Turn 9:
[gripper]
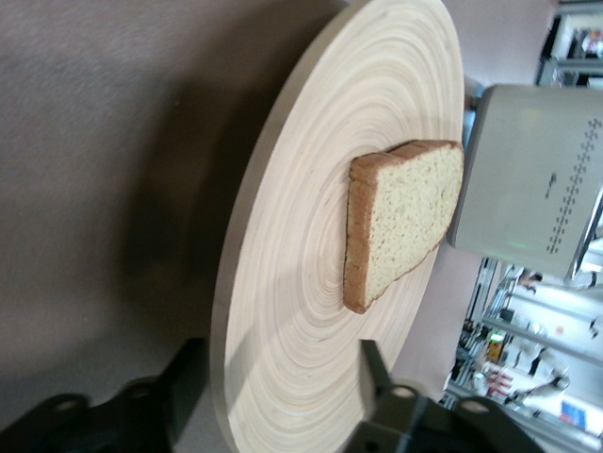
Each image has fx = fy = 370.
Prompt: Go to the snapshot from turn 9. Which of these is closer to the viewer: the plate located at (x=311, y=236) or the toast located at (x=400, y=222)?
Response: plate

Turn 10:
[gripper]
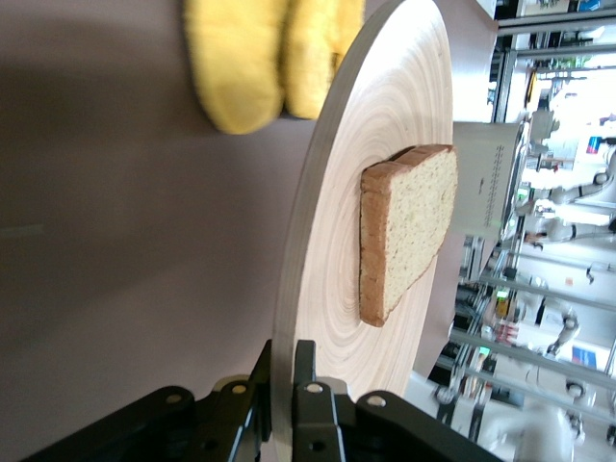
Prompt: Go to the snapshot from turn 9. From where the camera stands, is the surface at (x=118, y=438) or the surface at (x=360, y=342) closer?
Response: surface at (x=118, y=438)

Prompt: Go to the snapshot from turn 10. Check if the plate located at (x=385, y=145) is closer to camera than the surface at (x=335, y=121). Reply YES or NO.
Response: NO

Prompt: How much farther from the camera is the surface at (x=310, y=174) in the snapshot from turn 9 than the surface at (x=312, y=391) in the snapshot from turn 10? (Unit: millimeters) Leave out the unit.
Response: 72

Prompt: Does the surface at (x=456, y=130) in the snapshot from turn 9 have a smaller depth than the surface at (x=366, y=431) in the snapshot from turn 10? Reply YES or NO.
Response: NO

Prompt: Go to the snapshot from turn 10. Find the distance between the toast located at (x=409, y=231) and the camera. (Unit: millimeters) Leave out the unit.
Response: 260

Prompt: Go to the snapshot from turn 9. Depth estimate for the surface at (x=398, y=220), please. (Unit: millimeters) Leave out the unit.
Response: 269

